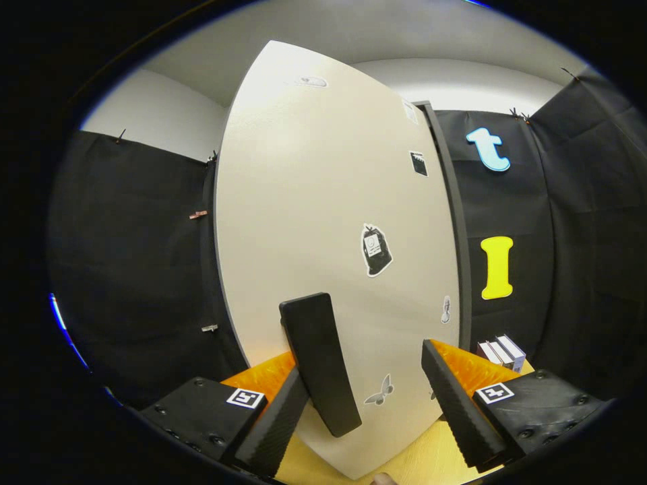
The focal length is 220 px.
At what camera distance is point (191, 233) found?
100.3cm

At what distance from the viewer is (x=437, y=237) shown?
266 mm

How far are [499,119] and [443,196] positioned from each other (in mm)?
935

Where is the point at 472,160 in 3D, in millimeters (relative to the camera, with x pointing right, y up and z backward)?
(584, 402, -697)

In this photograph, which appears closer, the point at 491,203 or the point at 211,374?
the point at 491,203

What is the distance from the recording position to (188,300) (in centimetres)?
90.5

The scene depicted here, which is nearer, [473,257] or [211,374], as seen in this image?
[473,257]

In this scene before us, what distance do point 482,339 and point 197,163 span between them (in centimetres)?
182.9

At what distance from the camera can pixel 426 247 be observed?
243mm

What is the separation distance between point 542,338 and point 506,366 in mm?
641

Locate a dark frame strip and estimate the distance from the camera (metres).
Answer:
[455,222], 0.306 metres

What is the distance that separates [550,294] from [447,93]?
49.39 inches

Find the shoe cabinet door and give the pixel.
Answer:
(330, 203)

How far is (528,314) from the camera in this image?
0.594 meters

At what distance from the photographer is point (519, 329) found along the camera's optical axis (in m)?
0.606

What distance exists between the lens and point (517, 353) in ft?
1.014

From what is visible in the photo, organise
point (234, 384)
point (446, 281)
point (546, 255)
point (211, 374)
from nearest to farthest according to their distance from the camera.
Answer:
point (234, 384)
point (446, 281)
point (546, 255)
point (211, 374)

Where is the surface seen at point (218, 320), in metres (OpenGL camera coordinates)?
(-0.567, -0.440, -0.988)

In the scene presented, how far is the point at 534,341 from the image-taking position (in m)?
0.561
